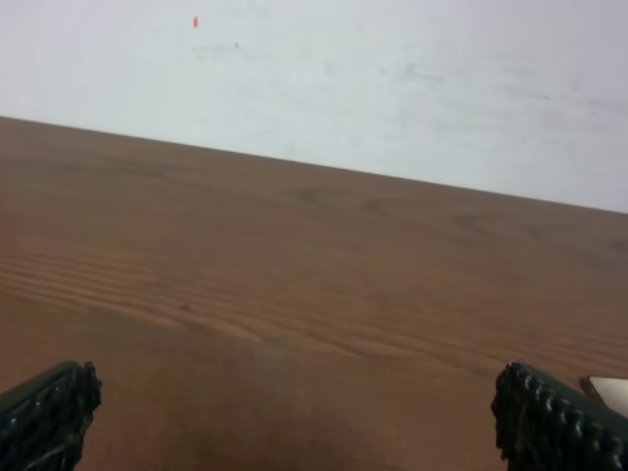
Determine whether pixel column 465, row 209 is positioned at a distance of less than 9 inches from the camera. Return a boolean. false
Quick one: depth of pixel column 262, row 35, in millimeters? It's about 521 millimeters away.
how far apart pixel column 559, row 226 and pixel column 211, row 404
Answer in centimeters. 49.1 centimeters
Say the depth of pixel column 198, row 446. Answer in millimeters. I'd say 246 millimeters.
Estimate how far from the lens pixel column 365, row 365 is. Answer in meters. About 0.317 meters from the camera.
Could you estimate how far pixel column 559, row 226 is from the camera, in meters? Pixel column 559, row 226 sits about 0.556 meters away.
